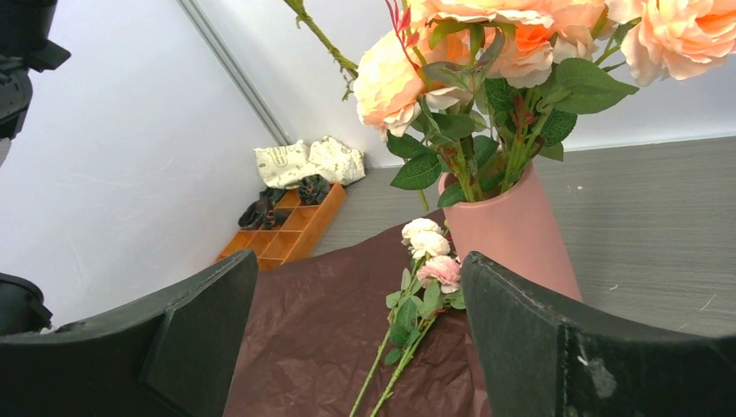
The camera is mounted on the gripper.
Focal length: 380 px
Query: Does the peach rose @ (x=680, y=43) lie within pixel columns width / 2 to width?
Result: Yes
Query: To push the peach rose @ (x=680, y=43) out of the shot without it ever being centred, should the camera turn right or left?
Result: Left
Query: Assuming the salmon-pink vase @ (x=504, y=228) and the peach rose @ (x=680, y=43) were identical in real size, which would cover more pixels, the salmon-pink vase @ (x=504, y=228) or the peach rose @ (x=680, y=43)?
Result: The peach rose
